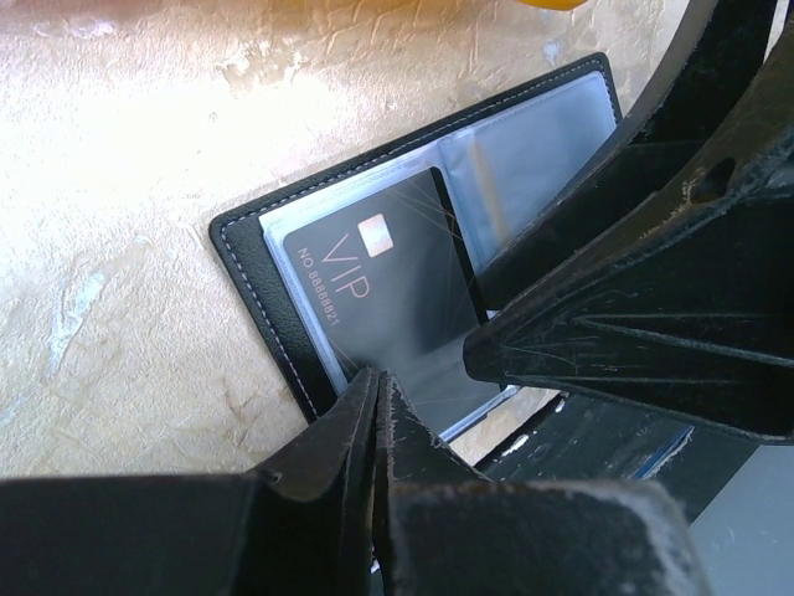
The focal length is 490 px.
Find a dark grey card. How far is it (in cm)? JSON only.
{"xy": [381, 266], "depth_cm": 14.8}
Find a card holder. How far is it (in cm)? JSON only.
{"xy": [511, 149], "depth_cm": 16.6}
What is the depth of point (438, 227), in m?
0.156
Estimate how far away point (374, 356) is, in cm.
15.1
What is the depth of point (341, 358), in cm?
14.7
